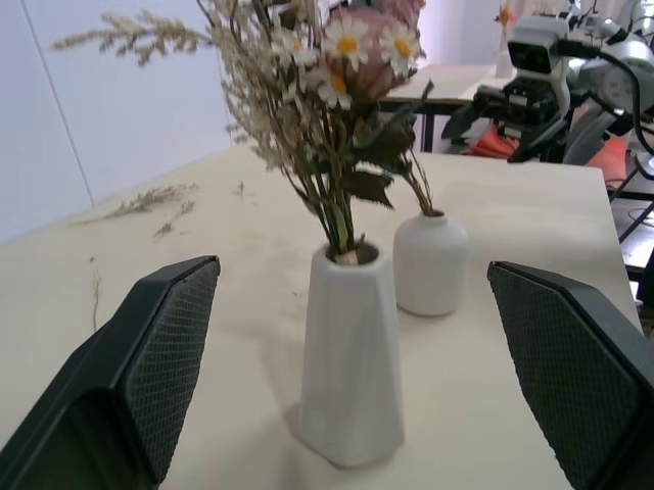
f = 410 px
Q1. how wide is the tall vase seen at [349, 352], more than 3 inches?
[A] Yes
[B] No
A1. [B] No

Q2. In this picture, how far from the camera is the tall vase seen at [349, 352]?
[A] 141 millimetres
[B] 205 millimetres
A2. [B] 205 millimetres

